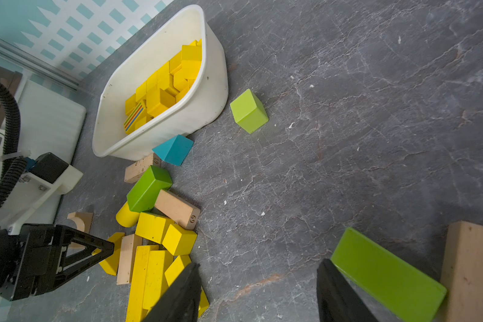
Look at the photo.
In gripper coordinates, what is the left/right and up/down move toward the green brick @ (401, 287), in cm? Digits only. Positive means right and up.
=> (8.8, -3.2)
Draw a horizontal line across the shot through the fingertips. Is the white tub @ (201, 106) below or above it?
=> above
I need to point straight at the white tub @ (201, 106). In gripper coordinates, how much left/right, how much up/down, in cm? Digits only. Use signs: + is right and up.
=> (-7.1, 3.2)
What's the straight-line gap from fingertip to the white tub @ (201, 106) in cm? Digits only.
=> 21.1
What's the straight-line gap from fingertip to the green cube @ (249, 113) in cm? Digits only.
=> 16.4
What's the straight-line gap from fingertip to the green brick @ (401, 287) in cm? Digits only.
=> 9.5
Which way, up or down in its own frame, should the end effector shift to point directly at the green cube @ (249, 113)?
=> up
